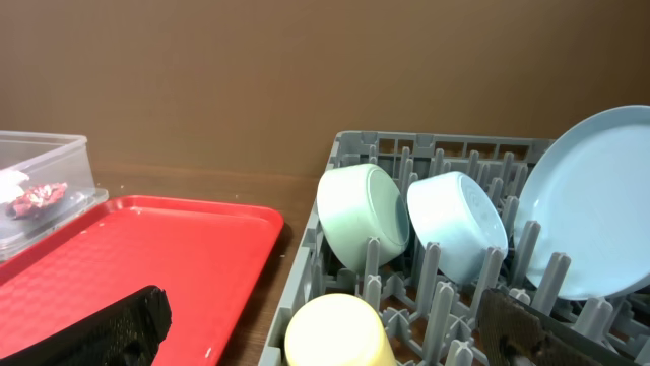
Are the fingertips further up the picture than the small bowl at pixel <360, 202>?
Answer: no
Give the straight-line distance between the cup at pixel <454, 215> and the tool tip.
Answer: 23.9 cm
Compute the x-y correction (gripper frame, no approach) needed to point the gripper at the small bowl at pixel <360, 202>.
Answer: 3.4 cm to the right; 7.3 cm down
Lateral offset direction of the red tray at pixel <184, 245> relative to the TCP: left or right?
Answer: left
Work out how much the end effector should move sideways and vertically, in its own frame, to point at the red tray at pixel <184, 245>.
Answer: 18.5 cm to the left; 18.8 cm down
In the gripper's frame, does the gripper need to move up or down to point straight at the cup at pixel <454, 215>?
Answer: down
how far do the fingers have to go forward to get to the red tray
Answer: 29.0 cm
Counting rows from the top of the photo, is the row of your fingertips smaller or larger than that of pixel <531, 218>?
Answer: larger
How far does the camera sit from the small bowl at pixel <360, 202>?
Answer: 30.5 cm
